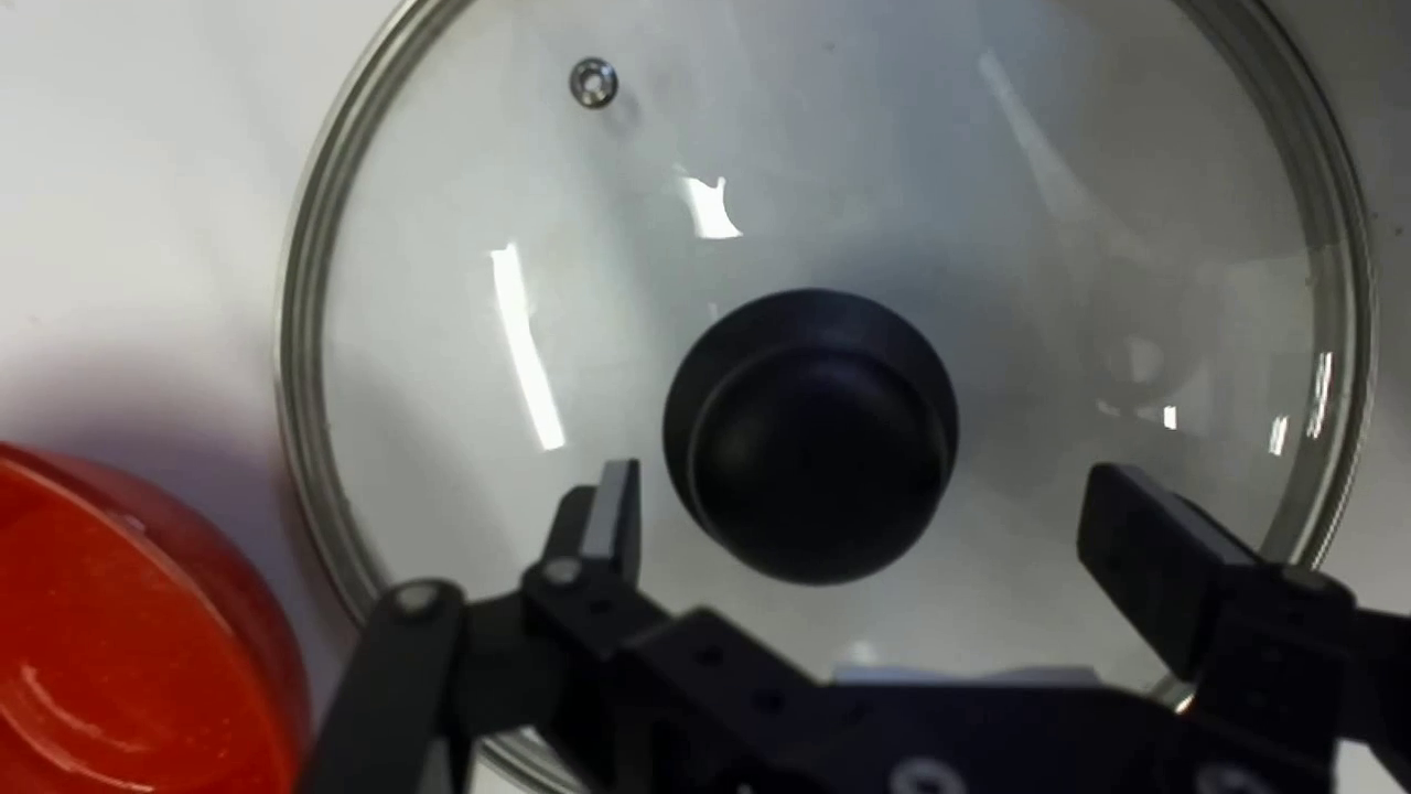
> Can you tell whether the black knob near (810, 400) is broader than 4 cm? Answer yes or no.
yes
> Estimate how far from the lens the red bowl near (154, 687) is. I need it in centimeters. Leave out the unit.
22.4
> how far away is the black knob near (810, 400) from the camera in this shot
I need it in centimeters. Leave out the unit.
14.5
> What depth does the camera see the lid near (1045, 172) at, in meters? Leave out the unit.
0.184
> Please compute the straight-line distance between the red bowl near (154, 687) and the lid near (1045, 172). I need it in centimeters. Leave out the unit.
26.8
